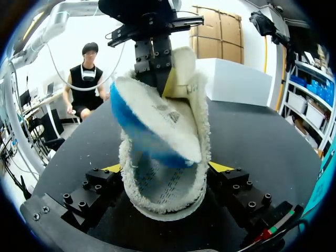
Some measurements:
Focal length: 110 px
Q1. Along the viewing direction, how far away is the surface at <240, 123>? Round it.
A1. 22 centimeters

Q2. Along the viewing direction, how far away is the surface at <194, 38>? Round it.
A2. 105 centimeters

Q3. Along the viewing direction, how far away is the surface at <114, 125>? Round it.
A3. 21 centimeters

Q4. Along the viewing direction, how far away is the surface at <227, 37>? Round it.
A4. 100 centimeters

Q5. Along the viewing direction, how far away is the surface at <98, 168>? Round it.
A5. 12 centimeters

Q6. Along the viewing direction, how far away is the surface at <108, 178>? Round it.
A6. 6 centimeters

